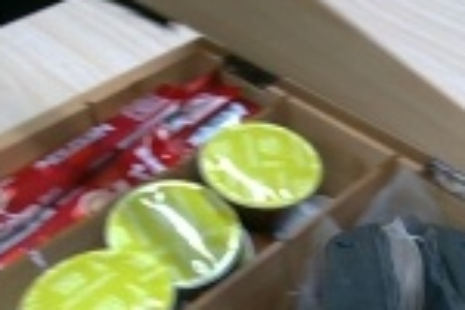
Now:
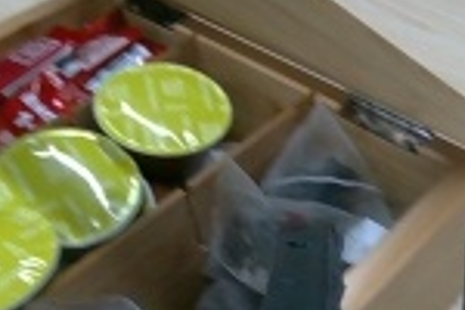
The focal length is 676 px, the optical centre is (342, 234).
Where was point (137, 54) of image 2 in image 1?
[235, 112]
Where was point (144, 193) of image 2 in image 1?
[243, 242]
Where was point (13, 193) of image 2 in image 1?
[131, 238]
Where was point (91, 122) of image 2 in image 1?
[196, 175]
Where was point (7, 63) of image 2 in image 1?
[122, 118]
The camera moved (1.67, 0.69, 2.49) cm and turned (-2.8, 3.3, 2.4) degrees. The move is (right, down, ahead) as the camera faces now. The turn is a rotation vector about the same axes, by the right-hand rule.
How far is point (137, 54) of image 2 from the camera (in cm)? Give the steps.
Same point in image 1: (235, 112)
Lens distortion: small
With the camera's turn undone = (235, 112) rotated by (2.8, -3.3, -2.4) degrees = (188, 82)
Shift in x = 188 - 137 = 51 px
Pixels from centre = 188 - 342 = -154 px
Depth = (focal length * move right - pixels from centre * move ahead) / shift = (676 * 1.67 - (-154) * 2.49) / 51 = (1128.92 - (-383.46)) / 51 = 1512.38 / 51 = 29.7 cm
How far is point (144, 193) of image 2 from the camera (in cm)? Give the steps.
Same point in image 1: (243, 242)
Lens distortion: small
With the camera's turn undone = (243, 242) rotated by (2.8, -3.3, -2.4) degrees = (203, 214)
Shift in x = 203 - 144 = 59 px
Pixels from centre = 203 - 342 = -139 px
Depth = (focal length * move right - pixels from centre * move ahead) / shift = (676 * 1.67 - (-139) * 2.49) / 59 = (1128.92 - (-346.11)) / 59 = 1475.03 / 59 = 25.0 cm
